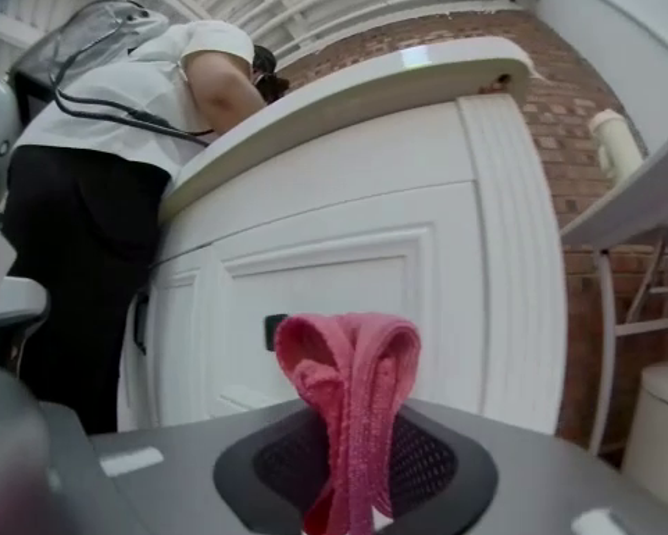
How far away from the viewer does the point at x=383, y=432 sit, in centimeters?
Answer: Estimated at 7.2 cm.
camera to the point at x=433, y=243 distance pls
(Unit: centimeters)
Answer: Depth: 13.0 cm.
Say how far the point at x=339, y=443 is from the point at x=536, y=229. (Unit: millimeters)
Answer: Close to 165 mm.
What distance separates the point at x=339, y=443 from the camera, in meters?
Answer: Maybe 0.071 m.
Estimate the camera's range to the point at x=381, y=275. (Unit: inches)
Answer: Roughly 5.7 in.
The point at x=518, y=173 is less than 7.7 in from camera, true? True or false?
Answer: true
